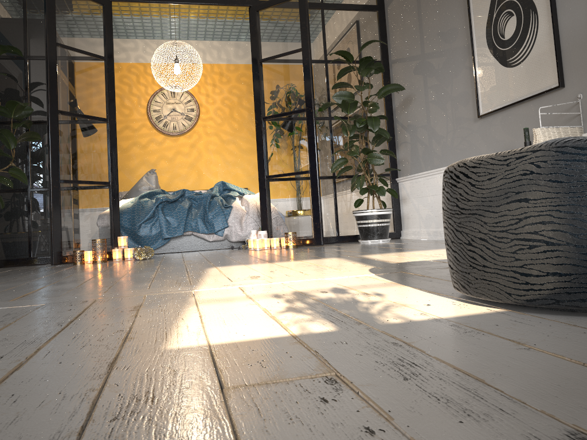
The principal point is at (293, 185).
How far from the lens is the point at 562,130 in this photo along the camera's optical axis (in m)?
2.70

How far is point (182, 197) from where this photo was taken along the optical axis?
525 cm

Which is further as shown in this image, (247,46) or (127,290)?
(247,46)

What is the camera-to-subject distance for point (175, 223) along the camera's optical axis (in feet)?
16.1

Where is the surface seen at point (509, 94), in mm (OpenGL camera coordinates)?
(1412, 591, -3309)

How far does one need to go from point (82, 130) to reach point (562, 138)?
3.94 metres

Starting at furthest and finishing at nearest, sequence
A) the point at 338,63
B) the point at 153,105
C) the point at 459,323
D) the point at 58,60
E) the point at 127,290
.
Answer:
the point at 153,105 > the point at 338,63 > the point at 58,60 > the point at 127,290 > the point at 459,323

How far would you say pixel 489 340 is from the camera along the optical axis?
2.73ft

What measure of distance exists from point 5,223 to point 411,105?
3688 mm

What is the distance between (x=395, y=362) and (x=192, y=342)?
1.32 feet

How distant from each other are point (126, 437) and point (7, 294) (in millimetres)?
1795

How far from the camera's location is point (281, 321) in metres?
1.11

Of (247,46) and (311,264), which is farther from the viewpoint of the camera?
(247,46)

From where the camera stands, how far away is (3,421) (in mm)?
595

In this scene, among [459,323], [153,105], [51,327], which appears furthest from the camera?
[153,105]

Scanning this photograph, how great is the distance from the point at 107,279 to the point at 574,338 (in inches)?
83.1

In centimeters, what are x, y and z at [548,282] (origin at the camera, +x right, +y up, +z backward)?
(49, -19, -98)

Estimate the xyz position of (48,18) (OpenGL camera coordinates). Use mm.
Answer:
(-1941, 1321, -4016)

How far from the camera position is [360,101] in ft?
16.6

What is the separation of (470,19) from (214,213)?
9.43 ft

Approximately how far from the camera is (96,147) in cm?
430

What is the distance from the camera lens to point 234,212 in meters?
5.07

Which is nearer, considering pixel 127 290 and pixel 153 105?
pixel 127 290
